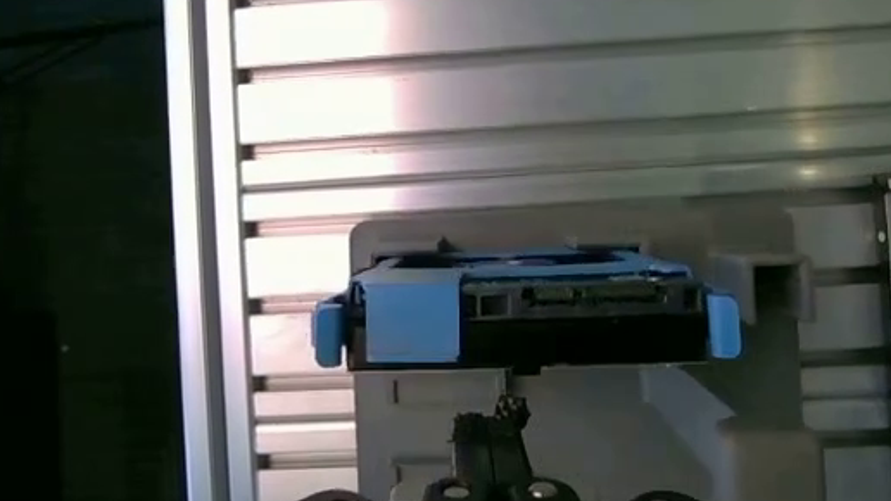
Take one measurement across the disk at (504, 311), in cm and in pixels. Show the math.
Actual size ≈ 11.3 cm
Endpoints: (312, 315), (737, 307)
Size in pixels = √((737 − 312)² + (315 − 307)²) = 425 px
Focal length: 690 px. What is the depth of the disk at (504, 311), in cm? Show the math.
Distance = focal length × actual size / size in pixels = 690 × 11.3 / 425 = 18.3 cm
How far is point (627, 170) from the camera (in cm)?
34.3
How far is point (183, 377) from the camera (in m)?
0.354
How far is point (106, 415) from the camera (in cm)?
113.9
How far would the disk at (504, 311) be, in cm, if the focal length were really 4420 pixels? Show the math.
Distance = focal length × actual size / size in pixels = 4420 × 11.3 / 425 = 117.5 cm
